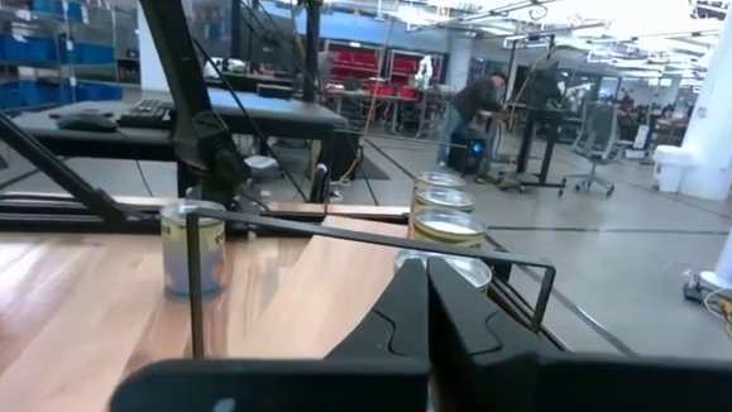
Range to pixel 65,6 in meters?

~4.5 m

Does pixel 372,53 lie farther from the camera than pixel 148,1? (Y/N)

Y

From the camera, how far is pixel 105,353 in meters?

~0.4 m

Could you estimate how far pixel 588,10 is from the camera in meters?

~4.5 m

